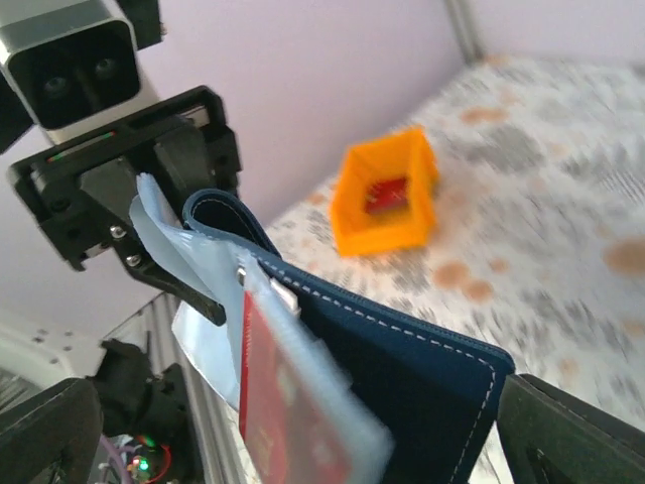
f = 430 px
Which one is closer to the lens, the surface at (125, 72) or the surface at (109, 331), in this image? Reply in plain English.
The surface at (125, 72) is nearer.
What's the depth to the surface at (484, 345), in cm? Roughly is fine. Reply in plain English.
Its depth is about 9 centimeters.
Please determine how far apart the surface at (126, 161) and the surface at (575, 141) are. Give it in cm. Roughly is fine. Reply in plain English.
Around 56 centimeters, point to point.
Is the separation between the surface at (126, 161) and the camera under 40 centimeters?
Yes
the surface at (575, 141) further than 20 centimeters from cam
Yes
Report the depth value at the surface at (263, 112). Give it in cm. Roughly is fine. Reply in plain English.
73 centimeters from the camera.
